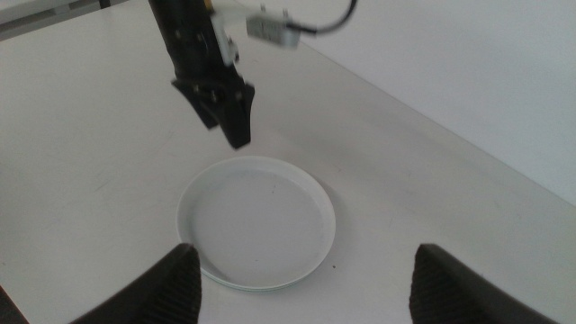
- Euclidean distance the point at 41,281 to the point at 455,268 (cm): 46
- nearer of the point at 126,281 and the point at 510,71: point at 126,281
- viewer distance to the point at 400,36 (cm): 64
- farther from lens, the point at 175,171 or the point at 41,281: point at 175,171
